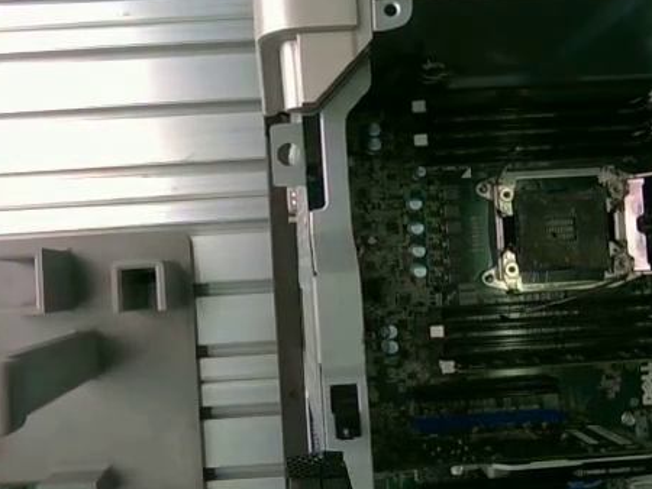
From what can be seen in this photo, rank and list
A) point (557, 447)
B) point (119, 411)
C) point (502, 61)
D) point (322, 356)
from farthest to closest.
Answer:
point (119, 411), point (502, 61), point (557, 447), point (322, 356)

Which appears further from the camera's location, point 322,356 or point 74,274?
point 74,274

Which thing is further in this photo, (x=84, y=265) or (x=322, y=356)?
(x=84, y=265)

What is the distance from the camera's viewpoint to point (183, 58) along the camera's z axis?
374mm

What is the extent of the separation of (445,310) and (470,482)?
4.19 inches

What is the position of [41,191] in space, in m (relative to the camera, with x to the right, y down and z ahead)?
(-0.186, -0.035, 0.362)

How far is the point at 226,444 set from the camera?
14.35 inches

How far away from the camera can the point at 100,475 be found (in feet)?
1.113

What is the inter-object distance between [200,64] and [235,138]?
0.178 feet

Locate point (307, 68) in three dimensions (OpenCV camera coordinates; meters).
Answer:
(-0.007, -0.064, 0.211)

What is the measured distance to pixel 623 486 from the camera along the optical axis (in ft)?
1.200

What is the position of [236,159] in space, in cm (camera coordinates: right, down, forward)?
(-5.9, -5.5, 37.4)

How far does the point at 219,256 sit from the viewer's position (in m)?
0.370

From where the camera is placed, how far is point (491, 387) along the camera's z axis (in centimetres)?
36.0

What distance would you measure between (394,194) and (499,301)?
0.304 ft

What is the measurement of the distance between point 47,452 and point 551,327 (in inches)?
12.83

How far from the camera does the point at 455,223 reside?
356 mm

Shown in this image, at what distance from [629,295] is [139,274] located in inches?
11.90

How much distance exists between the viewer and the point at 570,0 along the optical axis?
23.2cm

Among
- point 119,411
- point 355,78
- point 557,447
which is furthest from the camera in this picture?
point 119,411

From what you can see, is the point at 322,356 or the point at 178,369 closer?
the point at 322,356

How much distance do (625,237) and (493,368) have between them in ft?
0.373

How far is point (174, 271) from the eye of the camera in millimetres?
359
